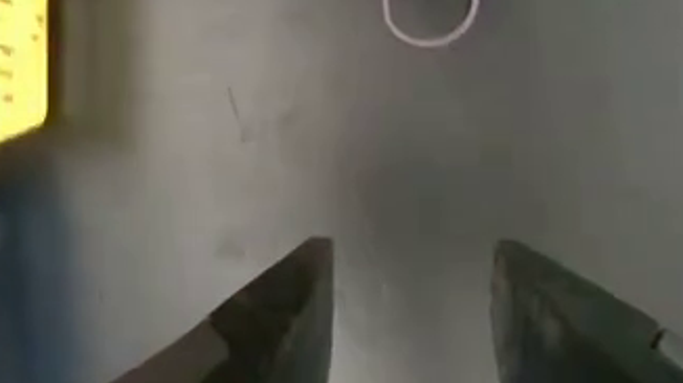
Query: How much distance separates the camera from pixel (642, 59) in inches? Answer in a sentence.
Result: In this image, the depth of pixel (642, 59) is roughly 8.7 inches.
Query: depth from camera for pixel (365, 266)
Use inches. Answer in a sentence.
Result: The depth at pixel (365, 266) is 9.1 inches.
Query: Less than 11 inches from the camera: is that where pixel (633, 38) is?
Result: Yes
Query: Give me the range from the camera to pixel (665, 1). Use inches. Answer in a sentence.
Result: Judging by eye, pixel (665, 1) is 8.7 inches from the camera.
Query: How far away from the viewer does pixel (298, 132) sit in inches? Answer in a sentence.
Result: From the viewpoint of this photo, pixel (298, 132) is 9.0 inches away.
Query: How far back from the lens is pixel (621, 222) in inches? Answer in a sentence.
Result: From where the picture was taken, pixel (621, 222) is about 8.9 inches away.
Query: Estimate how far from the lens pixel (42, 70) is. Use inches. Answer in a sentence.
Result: From where the picture was taken, pixel (42, 70) is about 8.8 inches away.
